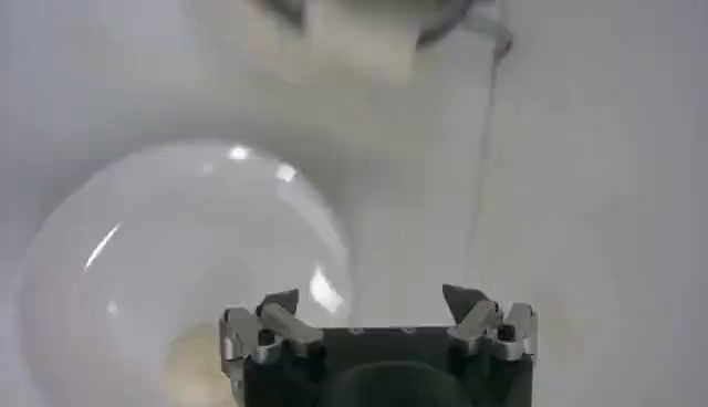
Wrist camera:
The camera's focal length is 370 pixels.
<question>How much distance separates the camera from the plate @ (167, 244)? [centimeters] Return JSON.</question>
<answer>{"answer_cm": 36.9}</answer>
<question>Does the spot at (228, 191) fall at a range of less than 20 centimeters from the camera? Return JSON.</question>
<answer>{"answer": false}</answer>
<question>How far is the spot at (312, 142) from me, looking through this camera? [centimeters] Return JSON.</question>
<answer>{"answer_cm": 43.5}</answer>
<question>Camera-to-spot at (378, 106) range? [centimeters] Return JSON.</question>
<answer>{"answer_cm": 46.9}</answer>
<question>Find the depth of the spot at (250, 131). [centimeters] Return JSON.</question>
<answer>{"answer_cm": 40.3}</answer>
<question>From where this photo was taken, how far away is the spot at (197, 91)? [centimeters] Return JSON.</question>
<answer>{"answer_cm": 37.9}</answer>
